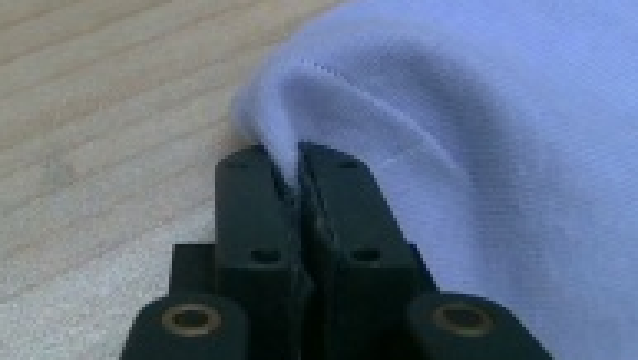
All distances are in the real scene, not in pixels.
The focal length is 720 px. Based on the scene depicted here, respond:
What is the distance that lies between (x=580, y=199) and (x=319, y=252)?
3.9 centimetres

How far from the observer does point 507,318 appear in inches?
2.90

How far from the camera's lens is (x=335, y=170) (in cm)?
9.4

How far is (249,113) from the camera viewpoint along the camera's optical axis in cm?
10.3

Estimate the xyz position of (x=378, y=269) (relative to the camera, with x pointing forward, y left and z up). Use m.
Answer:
(0.076, -0.006, -0.009)

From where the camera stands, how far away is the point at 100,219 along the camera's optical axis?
0.113m

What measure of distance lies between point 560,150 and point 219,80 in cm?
5.5

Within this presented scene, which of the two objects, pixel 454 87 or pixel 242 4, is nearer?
pixel 454 87

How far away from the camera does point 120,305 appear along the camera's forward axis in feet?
0.357

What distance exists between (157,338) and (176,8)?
0.248ft

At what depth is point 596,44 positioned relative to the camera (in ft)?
0.405

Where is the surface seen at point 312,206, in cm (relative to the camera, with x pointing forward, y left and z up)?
(8.9, 0.1, -0.3)

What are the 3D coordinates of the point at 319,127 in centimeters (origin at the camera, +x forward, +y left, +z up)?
(10.3, 0.0, 0.8)

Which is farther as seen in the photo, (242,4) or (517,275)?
(242,4)

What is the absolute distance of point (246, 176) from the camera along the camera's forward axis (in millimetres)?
94

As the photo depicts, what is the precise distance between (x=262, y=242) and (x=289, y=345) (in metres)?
0.011

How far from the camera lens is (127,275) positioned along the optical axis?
111mm

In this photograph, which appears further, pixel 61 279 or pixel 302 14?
pixel 302 14

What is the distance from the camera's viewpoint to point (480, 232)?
0.338 feet

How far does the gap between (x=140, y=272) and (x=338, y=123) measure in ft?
0.128
